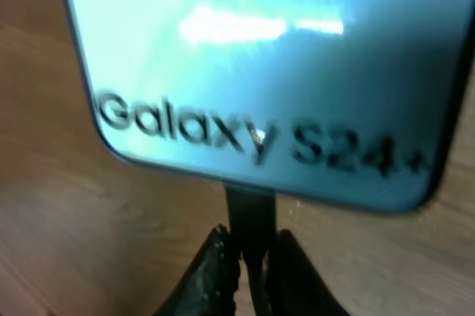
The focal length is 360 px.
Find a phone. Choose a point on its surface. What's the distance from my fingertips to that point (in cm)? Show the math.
Where the fingertips would meet: at (260, 246), depth: about 9.5 cm
Phone: at (278, 30), depth: about 5.5 cm
Forward = object depth - fingertip depth = 5.5 - 9.5 = -4.0 cm
Right of the fingertips: about 0.3 cm
Down from the fingertips: about -4.8 cm
Distance = sqrt(forward^2 + right^2 + down^2) = sqrt((-4.0)^2 + 0.3^2 + (-4.8)^2) = 6.3 cm
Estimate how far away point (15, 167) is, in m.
0.544
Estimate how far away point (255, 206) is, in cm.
8.2
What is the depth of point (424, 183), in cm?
5.8
